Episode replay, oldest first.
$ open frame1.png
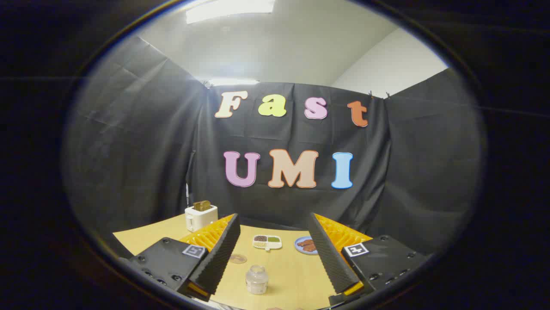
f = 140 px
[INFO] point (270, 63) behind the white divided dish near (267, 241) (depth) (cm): 108.1
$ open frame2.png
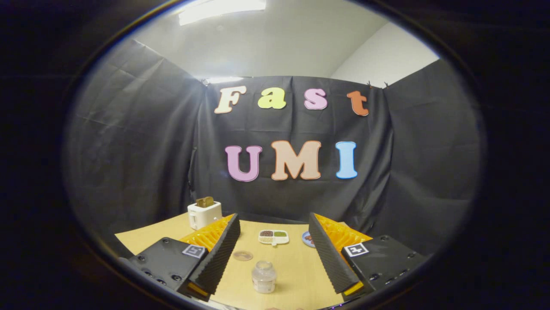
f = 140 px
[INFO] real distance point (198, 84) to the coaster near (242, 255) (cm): 159.3
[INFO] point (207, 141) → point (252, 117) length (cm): 45.2
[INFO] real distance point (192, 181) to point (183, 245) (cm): 125.7
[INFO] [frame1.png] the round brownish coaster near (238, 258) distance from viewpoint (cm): 46.0
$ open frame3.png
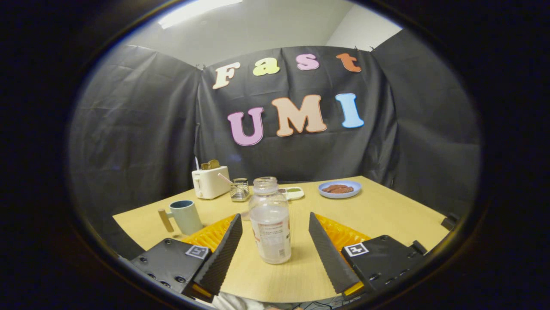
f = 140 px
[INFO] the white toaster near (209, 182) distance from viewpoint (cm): 62.3
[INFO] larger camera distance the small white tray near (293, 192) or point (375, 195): small white tray near (293, 192)
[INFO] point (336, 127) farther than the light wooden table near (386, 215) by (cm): 57.1
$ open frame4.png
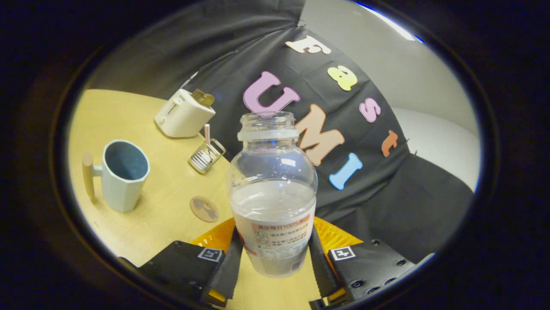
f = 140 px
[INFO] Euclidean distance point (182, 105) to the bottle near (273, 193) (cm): 45.5
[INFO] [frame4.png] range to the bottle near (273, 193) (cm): 8.5
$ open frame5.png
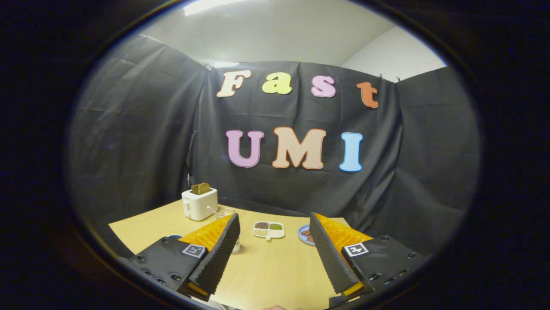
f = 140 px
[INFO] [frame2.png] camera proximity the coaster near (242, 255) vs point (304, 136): coaster near (242, 255)
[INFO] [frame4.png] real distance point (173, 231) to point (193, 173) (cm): 24.6
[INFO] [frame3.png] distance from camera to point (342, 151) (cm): 85.3
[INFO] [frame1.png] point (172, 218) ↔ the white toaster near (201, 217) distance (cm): 38.8
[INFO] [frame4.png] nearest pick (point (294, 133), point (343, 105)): point (294, 133)
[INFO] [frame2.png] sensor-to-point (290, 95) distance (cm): 103.5
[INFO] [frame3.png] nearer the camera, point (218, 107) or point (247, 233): point (247, 233)
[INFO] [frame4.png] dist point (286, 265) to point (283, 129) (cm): 13.5
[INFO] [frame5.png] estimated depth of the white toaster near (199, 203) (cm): 59.9
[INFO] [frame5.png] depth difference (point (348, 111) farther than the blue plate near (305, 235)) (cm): 27.2
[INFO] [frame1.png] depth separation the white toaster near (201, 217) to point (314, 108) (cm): 42.8
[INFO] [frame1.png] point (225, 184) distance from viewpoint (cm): 106.1
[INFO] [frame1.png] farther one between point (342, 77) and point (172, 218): point (342, 77)
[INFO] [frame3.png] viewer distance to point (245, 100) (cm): 99.1
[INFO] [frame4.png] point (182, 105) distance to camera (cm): 34.0
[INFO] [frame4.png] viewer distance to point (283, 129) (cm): 8.7
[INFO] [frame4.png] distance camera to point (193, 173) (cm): 37.5
